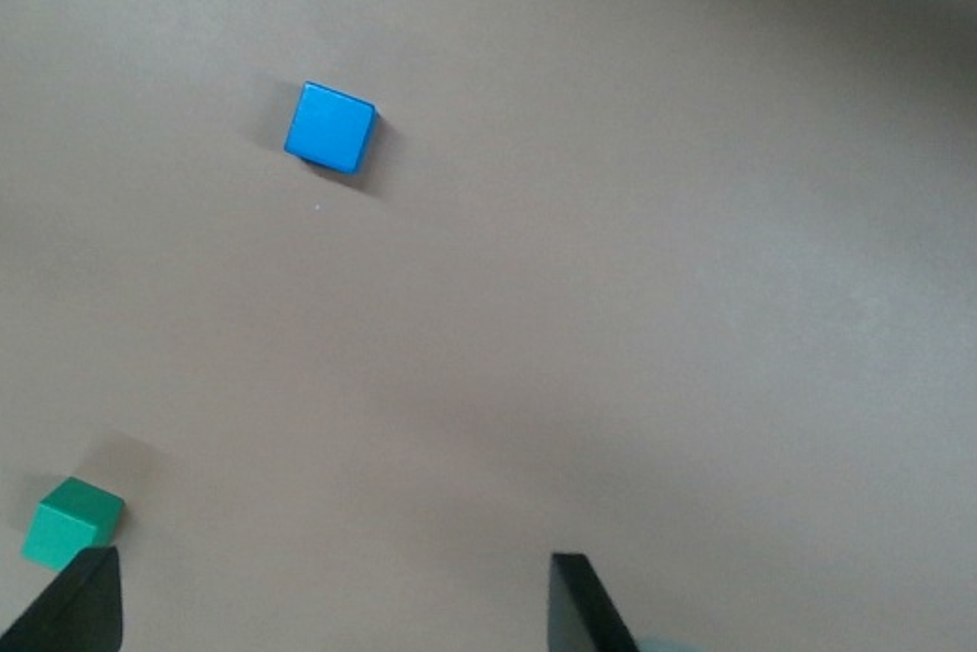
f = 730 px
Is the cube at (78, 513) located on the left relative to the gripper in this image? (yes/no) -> Yes
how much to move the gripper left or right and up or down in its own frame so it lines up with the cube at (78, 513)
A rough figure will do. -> Left by 22cm, then down by 14cm
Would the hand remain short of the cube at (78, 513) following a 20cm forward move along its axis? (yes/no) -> Yes
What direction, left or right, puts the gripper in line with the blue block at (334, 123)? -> Left
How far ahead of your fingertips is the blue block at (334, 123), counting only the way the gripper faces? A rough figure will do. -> 35cm
